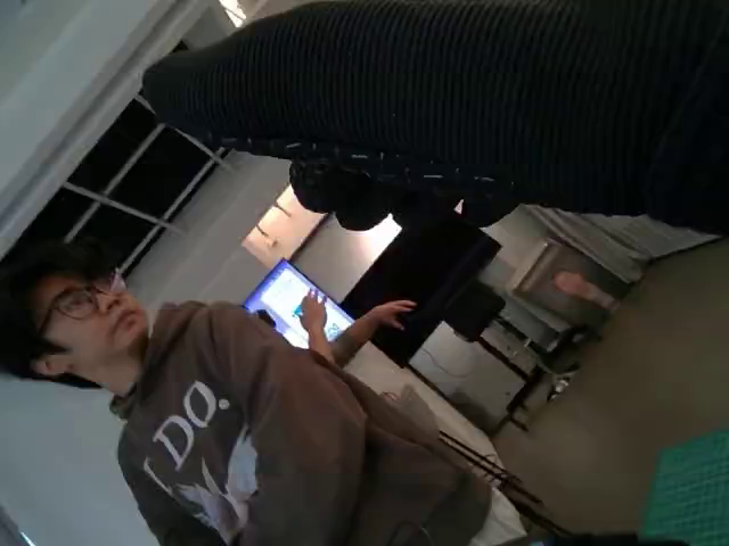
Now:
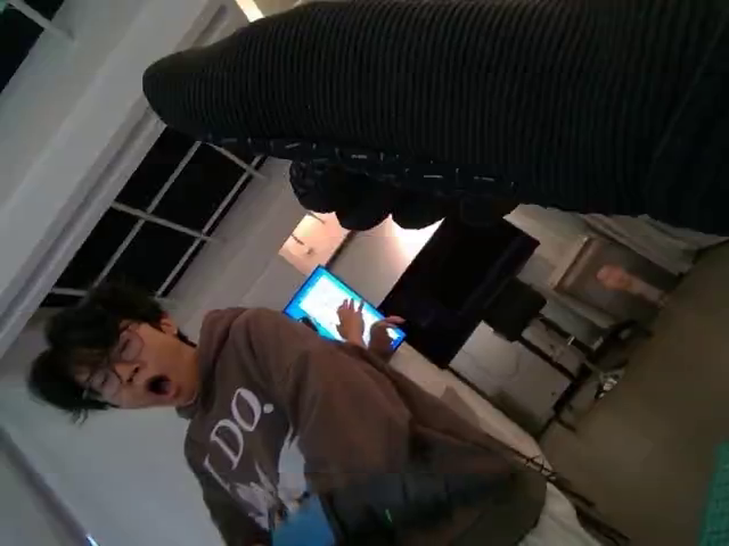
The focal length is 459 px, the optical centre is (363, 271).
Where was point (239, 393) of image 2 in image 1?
[195, 387]
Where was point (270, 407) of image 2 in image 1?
[226, 403]
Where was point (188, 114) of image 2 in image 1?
on the gripper
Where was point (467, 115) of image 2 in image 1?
on the gripper
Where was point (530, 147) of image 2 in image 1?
on the gripper
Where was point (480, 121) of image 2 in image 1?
on the gripper
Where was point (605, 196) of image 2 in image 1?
on the gripper
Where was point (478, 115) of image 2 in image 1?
on the gripper
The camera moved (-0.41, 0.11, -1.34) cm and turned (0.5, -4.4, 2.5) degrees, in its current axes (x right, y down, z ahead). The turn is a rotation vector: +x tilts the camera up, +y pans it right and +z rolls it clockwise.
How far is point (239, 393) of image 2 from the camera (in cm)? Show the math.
Match in image 1: (195, 387)
Lens distortion: small
Without the rotation = (195, 387) rotated by (-0.5, 4.4, -2.5) degrees = (239, 395)
Shift in y = 395 − 393 = 2 px, too small to triangulate
Estimated depth ≈ 73.1 cm
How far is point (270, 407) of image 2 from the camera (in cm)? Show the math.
Match in image 1: (226, 403)
Lens distortion: small
Without the rotation = (226, 403) rotated by (-0.5, 4.4, -2.5) degrees = (269, 410)
Shift in y = 410 − 407 = 3 px, too small to triangulate
Estimated depth ≈ 69.9 cm
